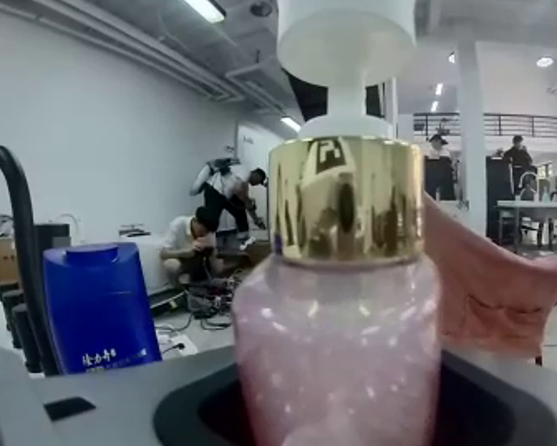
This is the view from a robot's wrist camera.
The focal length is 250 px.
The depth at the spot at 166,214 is 353 centimeters.
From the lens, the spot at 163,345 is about 140 centimeters away.
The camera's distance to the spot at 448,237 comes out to 51 centimeters.
